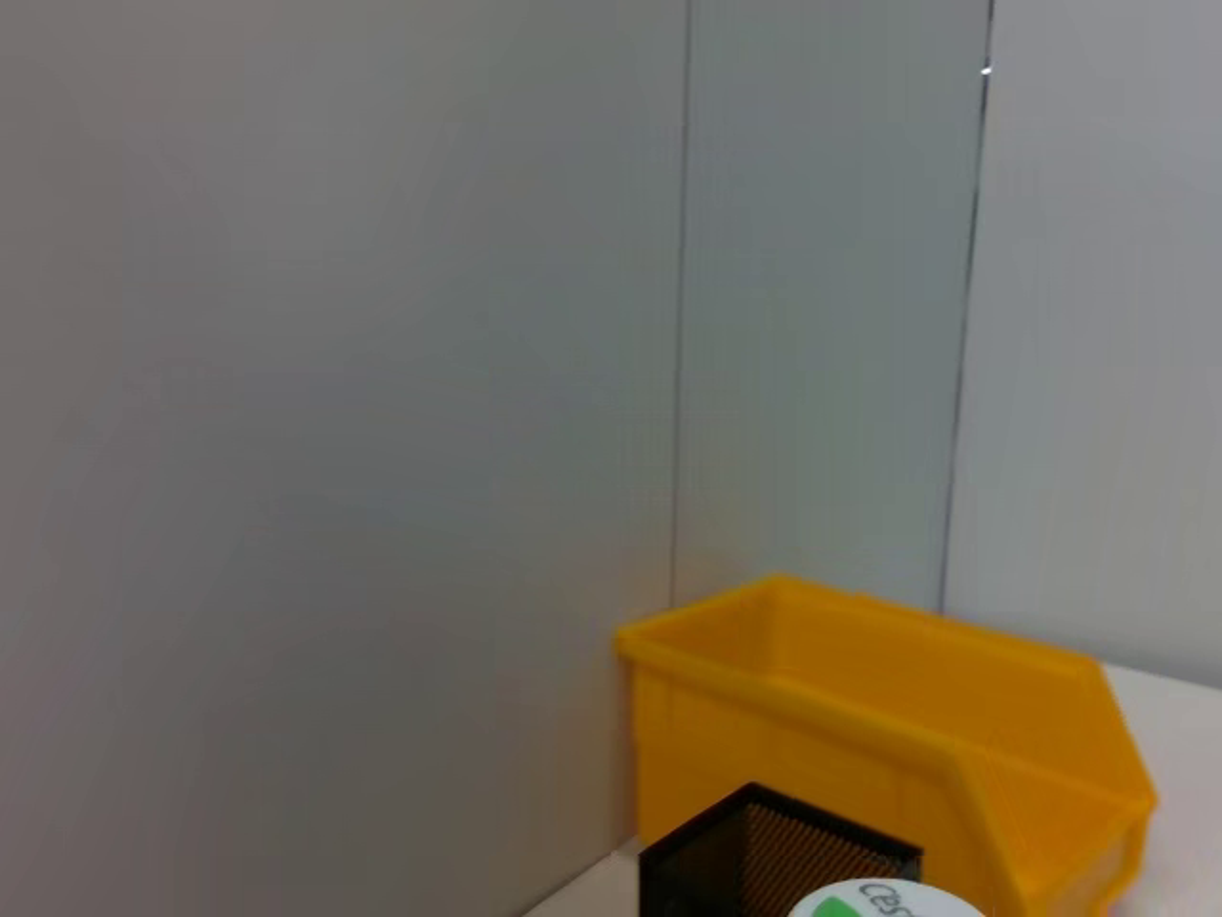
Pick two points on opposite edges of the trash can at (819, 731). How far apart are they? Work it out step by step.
True size: about 24.9 cm
Endpoints: (626, 692), (1156, 801)
Size in pixels = sqrt((1156 - 626)^2 + (801 - 692)^2) = 541 px
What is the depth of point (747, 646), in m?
0.65
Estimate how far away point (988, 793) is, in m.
0.58
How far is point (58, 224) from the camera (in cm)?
34.0
